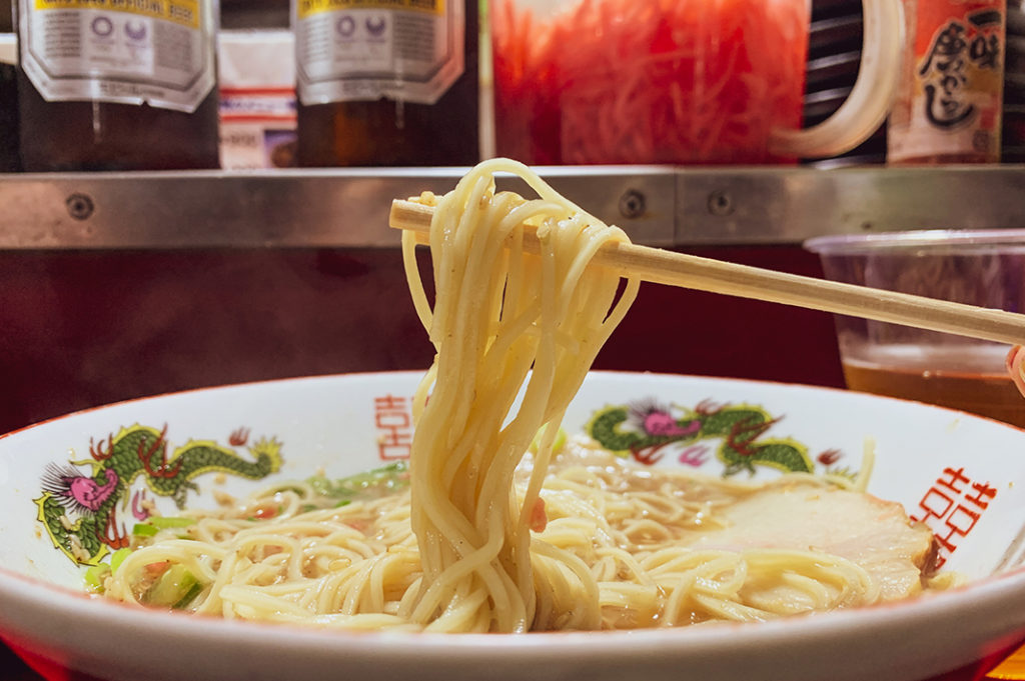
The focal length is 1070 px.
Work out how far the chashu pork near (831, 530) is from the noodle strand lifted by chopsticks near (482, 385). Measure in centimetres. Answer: 9.0 cm
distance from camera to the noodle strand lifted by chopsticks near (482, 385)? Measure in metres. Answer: 0.189 m
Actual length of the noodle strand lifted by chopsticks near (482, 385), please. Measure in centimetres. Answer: 7.9 cm
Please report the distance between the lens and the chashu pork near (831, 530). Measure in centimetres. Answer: 23.0 cm
